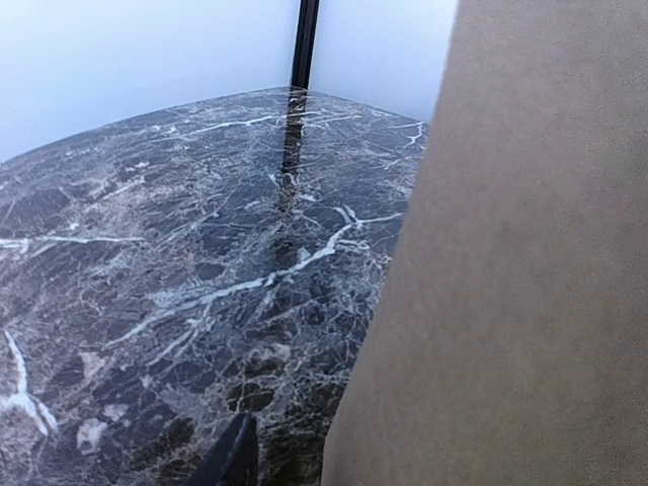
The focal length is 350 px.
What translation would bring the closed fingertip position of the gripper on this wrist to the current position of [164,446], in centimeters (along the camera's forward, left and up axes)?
(1.6, 6.0, -2.3)

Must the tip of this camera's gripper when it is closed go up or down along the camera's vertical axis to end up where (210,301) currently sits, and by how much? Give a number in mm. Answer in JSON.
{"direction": "up", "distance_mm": 24}

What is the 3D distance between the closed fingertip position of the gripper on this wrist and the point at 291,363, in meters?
0.059

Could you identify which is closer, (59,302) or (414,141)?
(59,302)

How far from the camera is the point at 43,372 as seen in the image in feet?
0.390

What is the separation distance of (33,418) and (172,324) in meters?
0.083

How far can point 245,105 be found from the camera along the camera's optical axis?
0.503m

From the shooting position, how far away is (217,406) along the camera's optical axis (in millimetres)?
127

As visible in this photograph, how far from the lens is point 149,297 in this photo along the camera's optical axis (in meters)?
0.170

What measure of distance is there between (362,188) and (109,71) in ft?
1.281

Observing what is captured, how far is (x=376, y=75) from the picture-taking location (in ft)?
2.134

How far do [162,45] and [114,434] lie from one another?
0.525m

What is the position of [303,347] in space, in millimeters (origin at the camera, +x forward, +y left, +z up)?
(159, 6, -49)

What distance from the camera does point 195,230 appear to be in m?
0.223

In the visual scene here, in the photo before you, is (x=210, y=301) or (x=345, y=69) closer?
(x=210, y=301)

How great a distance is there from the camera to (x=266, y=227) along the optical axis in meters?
0.236

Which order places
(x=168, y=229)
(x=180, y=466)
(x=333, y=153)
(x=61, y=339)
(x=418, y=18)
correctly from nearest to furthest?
(x=180, y=466) → (x=61, y=339) → (x=168, y=229) → (x=333, y=153) → (x=418, y=18)

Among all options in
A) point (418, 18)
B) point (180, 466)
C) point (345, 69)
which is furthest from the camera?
point (345, 69)

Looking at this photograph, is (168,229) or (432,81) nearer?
(168,229)

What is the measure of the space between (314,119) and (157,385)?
41.9 cm

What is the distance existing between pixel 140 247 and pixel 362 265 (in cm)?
14.1

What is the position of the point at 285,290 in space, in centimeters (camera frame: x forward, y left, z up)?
(19.0, 1.6, -2.5)

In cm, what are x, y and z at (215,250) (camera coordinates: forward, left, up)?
(20.9, 6.2, -0.4)

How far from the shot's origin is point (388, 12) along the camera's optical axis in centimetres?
57.2

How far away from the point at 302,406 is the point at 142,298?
101 millimetres

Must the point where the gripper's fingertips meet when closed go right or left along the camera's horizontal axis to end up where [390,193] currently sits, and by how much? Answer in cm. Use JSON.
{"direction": "right", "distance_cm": 6.5}

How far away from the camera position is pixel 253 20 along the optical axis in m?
0.558
